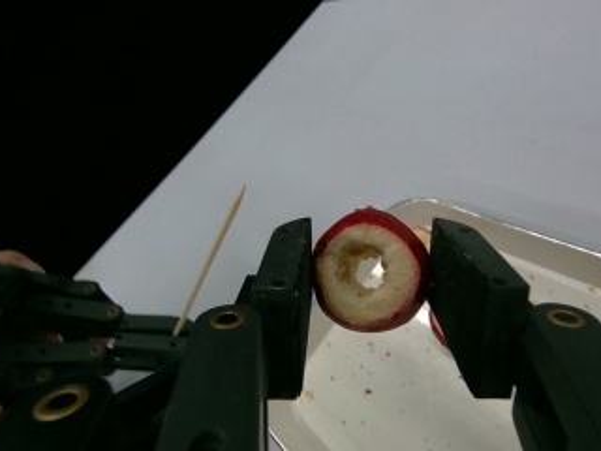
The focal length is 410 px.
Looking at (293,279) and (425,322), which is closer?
(293,279)

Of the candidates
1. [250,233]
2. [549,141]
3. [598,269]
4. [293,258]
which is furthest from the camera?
[250,233]

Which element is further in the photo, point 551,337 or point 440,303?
point 440,303

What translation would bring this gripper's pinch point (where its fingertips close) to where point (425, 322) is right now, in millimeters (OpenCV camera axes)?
(45, 43, 92)

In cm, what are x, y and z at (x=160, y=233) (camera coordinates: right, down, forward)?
(-14.4, 0.9, 43.6)

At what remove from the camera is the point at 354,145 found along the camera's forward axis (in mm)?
329

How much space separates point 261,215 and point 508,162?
196mm

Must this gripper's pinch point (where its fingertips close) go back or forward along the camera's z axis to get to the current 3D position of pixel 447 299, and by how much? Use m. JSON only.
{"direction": "back", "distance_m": 0.028}

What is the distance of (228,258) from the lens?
34.2 centimetres

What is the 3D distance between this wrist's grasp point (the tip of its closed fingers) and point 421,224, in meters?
0.14

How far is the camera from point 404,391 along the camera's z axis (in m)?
0.19

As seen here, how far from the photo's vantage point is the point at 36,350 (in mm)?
203

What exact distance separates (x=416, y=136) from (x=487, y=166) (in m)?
0.07

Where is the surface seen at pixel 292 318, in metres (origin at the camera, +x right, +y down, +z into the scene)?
(-0.001, 0.016, 0.072)

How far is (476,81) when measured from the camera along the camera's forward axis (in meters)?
0.29

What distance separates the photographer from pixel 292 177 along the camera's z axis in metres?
0.35

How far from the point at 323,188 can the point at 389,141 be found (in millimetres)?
62

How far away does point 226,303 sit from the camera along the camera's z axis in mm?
310

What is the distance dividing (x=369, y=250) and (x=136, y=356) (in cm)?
16.7

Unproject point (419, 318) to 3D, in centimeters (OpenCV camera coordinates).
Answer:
(6.2, 4.8, 20.6)

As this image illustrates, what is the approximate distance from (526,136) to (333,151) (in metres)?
0.15

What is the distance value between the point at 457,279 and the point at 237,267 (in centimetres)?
26.2

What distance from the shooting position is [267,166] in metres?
0.39

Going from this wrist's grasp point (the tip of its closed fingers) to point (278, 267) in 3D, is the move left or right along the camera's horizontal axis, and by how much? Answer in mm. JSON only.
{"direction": "left", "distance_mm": 23}

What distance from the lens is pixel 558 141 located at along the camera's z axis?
0.22 meters

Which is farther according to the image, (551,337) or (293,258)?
(293,258)

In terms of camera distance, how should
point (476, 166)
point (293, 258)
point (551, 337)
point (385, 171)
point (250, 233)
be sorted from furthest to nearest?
point (250, 233)
point (385, 171)
point (476, 166)
point (293, 258)
point (551, 337)
